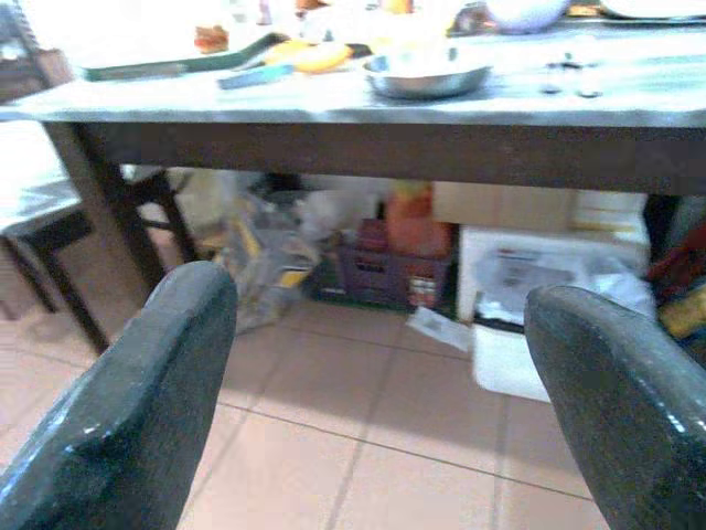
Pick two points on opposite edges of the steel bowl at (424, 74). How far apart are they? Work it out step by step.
Actual span ≈ 12.8 cm
Endpoints: (369, 81), (489, 68)
Span in pixels = √((489 − 369)² + (81 − 68)²) = 121 px
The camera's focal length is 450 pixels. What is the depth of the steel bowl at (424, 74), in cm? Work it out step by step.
Depth = focal length × actual span ÷ span in pixels = 450 × 12.8 ÷ 121 = 47.6 cm
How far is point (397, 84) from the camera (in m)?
0.474
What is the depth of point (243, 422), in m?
1.005
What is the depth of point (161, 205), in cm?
120.6
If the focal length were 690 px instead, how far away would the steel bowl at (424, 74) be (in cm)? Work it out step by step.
Depth = focal length × actual span ÷ span in pixels = 690 × 12.8 ÷ 121 = 73.0 cm
